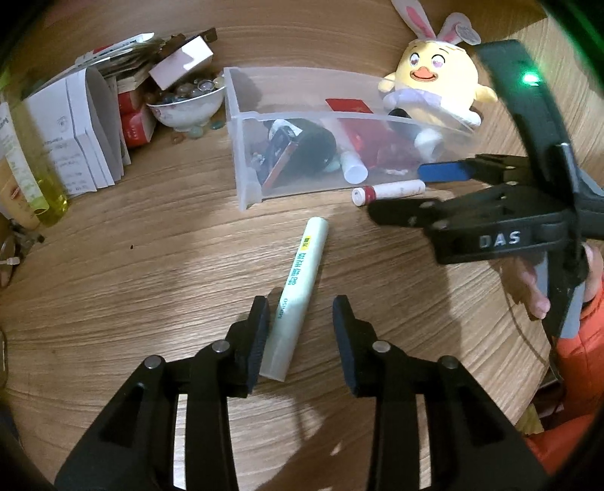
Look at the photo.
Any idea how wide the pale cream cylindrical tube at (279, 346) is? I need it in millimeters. About 16 mm
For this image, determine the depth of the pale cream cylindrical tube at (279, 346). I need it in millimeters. About 109 mm
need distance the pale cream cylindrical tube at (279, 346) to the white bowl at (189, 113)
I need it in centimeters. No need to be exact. About 25 cm
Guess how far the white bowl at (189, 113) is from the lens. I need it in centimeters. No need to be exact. About 21 cm
